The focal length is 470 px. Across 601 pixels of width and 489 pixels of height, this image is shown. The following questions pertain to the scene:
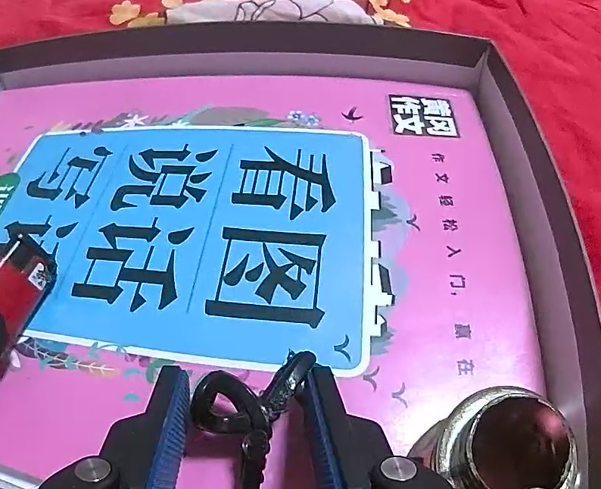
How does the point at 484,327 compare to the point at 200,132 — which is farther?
the point at 200,132

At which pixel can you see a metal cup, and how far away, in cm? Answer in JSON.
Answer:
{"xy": [509, 449], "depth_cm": 8.6}

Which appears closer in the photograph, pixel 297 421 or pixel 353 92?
pixel 297 421

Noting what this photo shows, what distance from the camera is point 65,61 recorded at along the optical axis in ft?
0.779

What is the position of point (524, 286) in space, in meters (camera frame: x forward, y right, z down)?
(0.151, 0.079, 0.014)

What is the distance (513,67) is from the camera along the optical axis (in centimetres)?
25.3

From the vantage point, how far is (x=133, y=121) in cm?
21.5

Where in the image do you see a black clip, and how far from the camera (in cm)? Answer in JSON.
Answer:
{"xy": [251, 422], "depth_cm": 11.0}

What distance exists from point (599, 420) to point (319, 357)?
84 millimetres

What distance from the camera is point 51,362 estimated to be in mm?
134

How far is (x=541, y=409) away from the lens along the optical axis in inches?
3.56

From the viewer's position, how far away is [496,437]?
8.8 centimetres

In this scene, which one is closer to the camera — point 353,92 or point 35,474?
point 35,474

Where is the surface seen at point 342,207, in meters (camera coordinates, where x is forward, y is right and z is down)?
(0.176, 0.016, -0.014)

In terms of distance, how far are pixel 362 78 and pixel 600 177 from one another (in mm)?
133

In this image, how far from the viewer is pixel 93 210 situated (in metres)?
0.176

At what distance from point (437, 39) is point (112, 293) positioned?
0.192m

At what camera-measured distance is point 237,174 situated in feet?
0.615

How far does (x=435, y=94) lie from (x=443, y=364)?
0.146 m
